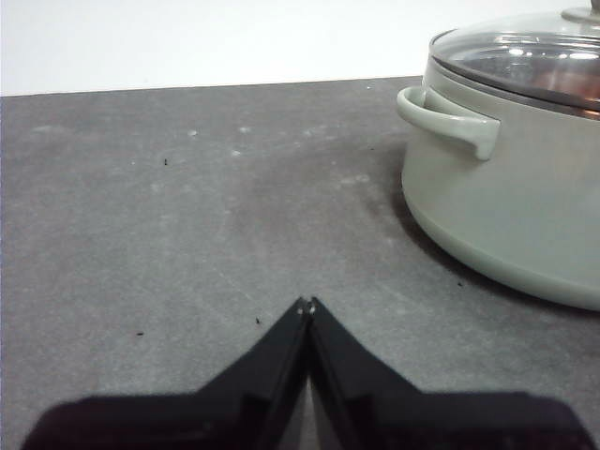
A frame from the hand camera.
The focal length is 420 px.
Q: Between the surface at column 344, row 302 and the surface at column 348, row 114, how far is it?
A: Estimated: 37.0cm.
Q: From where the camera stands, is the surface at column 510, row 344 or the surface at column 290, row 75 closer?
A: The closer one is the surface at column 510, row 344.
Q: What is the range offset of the surface at column 261, row 168 behind the surface at column 495, row 219?
A: My estimate is 19.3cm.
Q: Of the surface at column 348, row 114 and the surface at column 344, row 302, which is a longer way from the camera?
A: The surface at column 348, row 114 is farther.
Q: Q: distance between the surface at column 510, row 344 and the surface at column 290, row 75?
A: I'd say 59.2cm.
